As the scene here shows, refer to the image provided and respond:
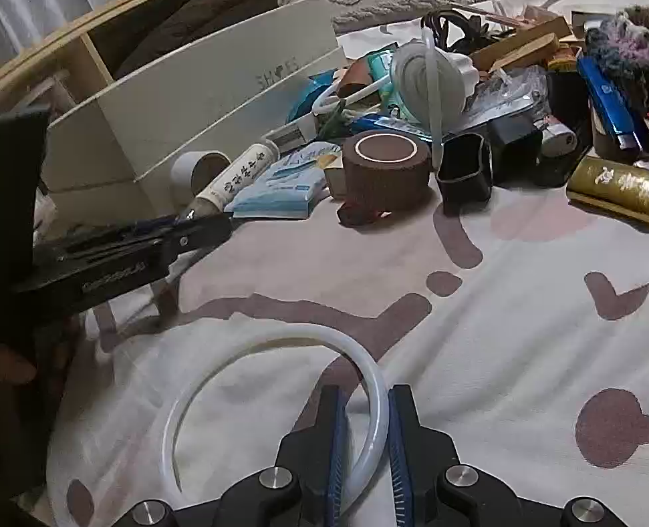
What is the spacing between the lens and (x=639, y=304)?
9.3 cm

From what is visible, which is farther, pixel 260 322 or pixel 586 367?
pixel 260 322

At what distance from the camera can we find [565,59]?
197 mm

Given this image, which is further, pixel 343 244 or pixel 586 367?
pixel 343 244

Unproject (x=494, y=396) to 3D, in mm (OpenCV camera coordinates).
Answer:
(43, 34, 95)

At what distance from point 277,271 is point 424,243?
0.070m

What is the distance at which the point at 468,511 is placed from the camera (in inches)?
2.50

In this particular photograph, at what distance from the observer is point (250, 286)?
19.2 centimetres

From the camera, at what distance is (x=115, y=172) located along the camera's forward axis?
0.946 ft

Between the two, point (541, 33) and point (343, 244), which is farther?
point (541, 33)

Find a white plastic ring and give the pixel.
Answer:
(269, 363)

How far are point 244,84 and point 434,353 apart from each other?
1.026 feet

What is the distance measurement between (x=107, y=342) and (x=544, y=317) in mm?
213

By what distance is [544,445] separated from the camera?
77 millimetres

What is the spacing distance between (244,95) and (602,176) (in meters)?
0.303

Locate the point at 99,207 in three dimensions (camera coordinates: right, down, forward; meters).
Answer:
(-0.213, -0.056, 0.347)

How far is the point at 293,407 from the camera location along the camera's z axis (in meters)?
0.123

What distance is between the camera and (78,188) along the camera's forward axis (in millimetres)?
349
